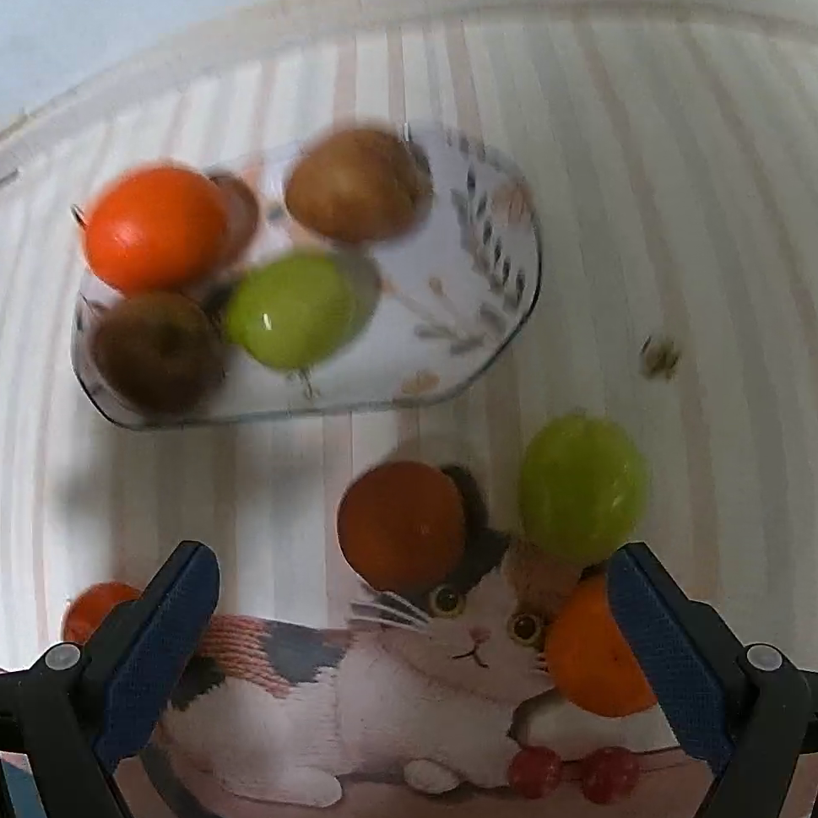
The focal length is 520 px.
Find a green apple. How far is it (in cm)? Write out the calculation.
Position in the image: (293, 312)
Edge pixels: (241, 349), (344, 273)
Span in pixels = √((344 - 241)² + (349 - 273)²) = 128 px
Real span ≈ 5.8 cm
Depth = focal length · real span / span in pixels = 520 · 5.8 / 128 = 23.6 cm
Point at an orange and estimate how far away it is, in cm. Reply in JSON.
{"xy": [601, 663], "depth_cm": 17.2}
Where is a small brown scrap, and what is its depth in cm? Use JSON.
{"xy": [660, 359], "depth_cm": 23.7}
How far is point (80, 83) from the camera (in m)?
0.332
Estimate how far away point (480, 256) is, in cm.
25.6
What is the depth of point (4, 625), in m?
0.279
